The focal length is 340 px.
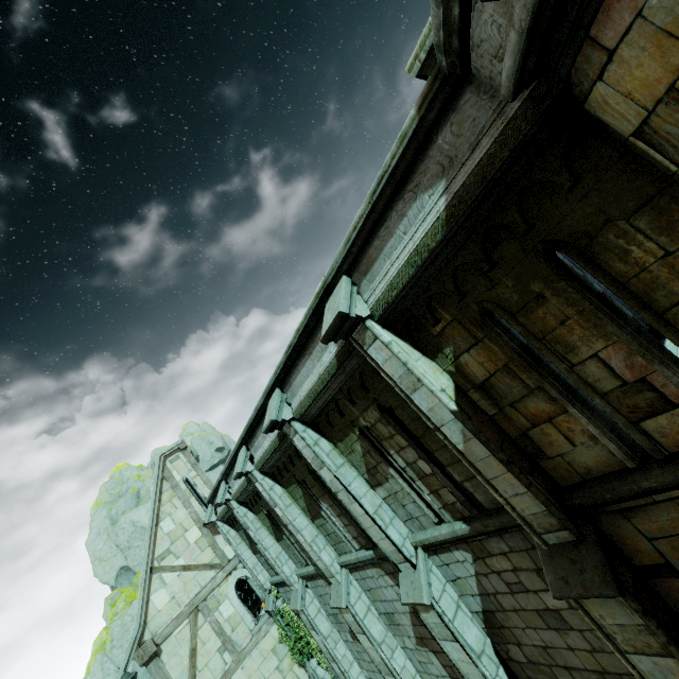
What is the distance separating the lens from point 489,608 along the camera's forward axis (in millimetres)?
6188

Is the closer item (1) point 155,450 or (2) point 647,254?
(2) point 647,254

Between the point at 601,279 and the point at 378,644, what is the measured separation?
33.5 feet

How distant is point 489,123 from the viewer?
329 cm

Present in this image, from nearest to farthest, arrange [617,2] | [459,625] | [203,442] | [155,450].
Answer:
[617,2]
[459,625]
[155,450]
[203,442]

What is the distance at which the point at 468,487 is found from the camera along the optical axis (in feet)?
18.2

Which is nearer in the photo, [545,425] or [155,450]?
[545,425]

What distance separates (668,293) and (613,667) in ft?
18.0

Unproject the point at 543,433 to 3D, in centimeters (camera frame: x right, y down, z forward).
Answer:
(266, 122, 442)

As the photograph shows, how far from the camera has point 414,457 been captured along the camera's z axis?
608 cm

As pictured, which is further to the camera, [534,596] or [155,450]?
[155,450]

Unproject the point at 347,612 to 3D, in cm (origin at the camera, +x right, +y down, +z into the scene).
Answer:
(22, 739, 919)

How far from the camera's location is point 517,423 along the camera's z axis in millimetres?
4598

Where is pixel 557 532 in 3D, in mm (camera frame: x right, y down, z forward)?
(2810, 2481, 4375)

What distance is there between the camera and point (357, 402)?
21.2 feet

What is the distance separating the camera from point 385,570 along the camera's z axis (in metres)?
8.20

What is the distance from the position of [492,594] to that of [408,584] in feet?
5.21

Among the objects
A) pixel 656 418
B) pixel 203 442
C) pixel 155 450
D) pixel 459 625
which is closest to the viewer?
pixel 656 418

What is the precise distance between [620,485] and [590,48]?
4259 millimetres

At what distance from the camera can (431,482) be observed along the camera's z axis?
6090mm

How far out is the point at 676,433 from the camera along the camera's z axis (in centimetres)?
352

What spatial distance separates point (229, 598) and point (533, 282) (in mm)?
17357

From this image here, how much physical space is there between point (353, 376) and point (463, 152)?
3.83 meters
